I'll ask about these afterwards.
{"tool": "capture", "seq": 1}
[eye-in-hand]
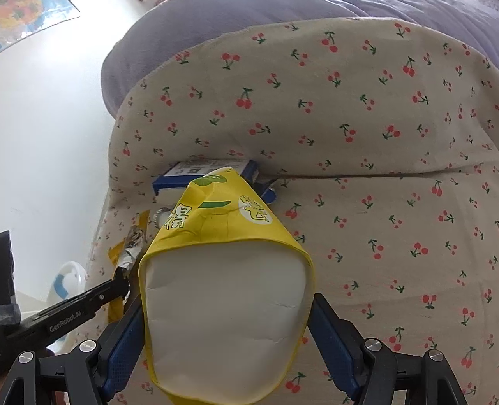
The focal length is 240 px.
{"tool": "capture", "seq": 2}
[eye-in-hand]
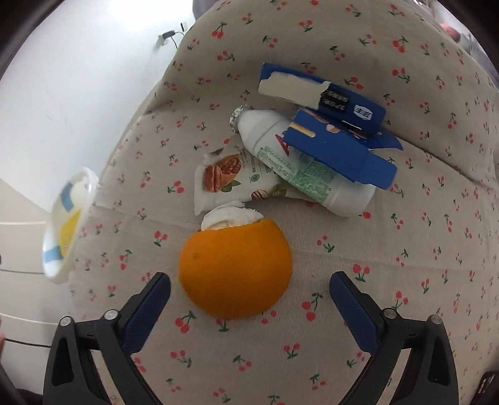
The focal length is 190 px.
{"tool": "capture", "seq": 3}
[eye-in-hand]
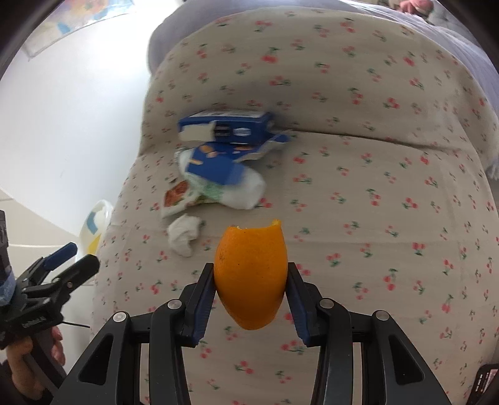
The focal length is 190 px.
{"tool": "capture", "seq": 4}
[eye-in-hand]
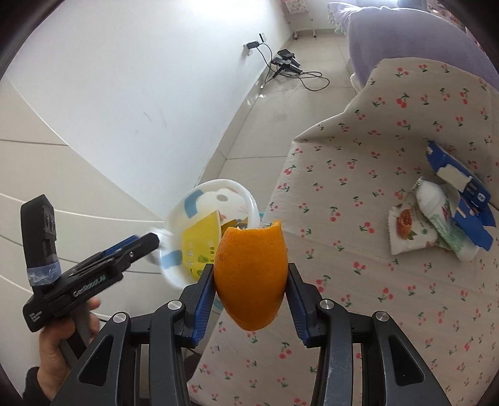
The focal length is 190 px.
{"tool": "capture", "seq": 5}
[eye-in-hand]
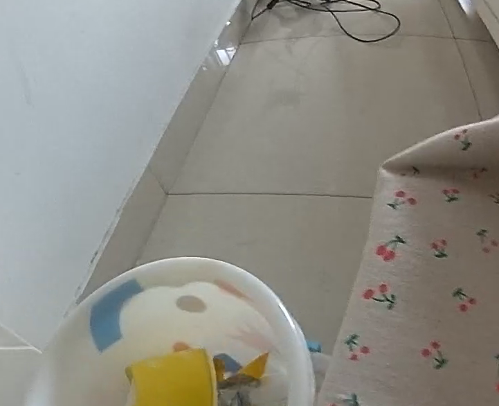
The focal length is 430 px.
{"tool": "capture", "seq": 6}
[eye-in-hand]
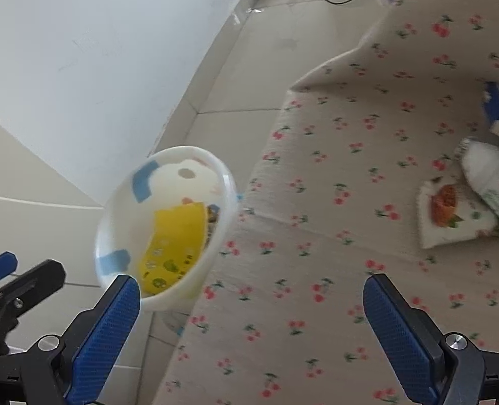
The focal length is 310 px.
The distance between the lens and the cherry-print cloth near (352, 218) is 0.232 m.
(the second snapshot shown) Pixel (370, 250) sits 0.117 m from the camera.
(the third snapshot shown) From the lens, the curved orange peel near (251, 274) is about 0.089 m away.
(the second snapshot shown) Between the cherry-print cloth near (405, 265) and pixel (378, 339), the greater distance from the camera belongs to the cherry-print cloth near (405, 265).
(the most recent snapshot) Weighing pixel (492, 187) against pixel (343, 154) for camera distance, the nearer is pixel (492, 187).
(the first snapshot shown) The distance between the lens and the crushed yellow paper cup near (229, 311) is 0.085 m.
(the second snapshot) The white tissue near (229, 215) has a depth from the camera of 0.113 m.
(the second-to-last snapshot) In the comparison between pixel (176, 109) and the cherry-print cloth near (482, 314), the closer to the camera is the cherry-print cloth near (482, 314).
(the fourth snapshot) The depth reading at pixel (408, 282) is 0.139 m.
